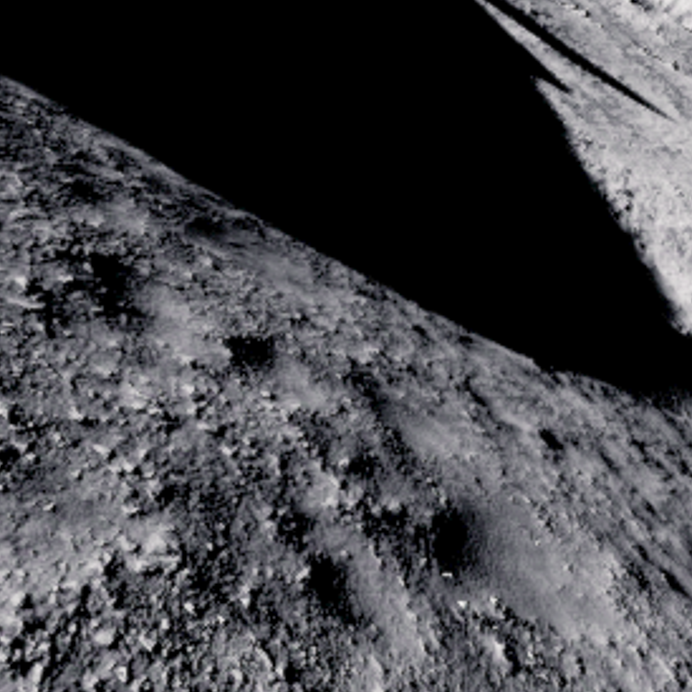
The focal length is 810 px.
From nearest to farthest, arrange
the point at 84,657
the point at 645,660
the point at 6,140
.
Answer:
the point at 84,657 < the point at 645,660 < the point at 6,140

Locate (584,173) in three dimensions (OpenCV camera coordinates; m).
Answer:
(10.74, -7.71, 34.80)

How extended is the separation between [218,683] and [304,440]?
2191 mm

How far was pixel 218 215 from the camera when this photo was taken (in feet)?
28.0

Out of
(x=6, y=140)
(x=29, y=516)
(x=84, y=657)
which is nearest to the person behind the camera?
(x=84, y=657)

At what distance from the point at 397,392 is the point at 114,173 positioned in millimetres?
3196

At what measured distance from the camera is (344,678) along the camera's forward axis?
3310mm

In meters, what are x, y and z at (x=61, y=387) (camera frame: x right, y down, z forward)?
(-1.28, 0.20, 4.03)

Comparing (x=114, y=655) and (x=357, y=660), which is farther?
(x=357, y=660)

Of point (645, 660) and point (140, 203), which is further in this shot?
point (140, 203)

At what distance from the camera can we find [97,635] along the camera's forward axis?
2831mm

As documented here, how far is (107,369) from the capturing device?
4.42 m

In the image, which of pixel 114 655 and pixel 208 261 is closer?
pixel 114 655

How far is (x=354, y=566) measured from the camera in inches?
161

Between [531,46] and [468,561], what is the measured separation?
2389 inches

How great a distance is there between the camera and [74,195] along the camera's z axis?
6472 mm

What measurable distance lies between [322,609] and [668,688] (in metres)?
2.60

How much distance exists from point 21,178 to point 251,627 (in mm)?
4101

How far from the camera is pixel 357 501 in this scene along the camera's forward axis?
473 centimetres

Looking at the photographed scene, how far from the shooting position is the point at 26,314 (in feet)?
14.6

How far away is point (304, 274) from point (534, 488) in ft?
11.1

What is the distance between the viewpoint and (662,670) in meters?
4.97

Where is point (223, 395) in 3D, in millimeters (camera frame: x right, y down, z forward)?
(-680, 293, 4942)
